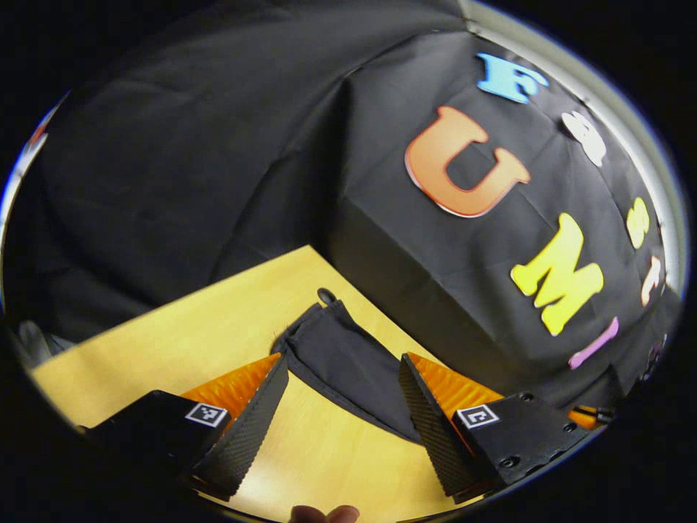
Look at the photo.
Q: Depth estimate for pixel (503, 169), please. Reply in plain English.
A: Roughly 49.1 centimeters.
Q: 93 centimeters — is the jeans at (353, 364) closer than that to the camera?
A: yes
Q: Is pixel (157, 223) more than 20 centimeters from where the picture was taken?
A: yes
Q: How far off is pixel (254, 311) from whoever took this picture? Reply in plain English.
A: The camera is 32.8 centimeters from pixel (254, 311).
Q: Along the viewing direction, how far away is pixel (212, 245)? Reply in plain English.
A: Roughly 63.1 centimeters.
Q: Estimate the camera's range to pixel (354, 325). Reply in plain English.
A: I'd say 42.9 centimeters.
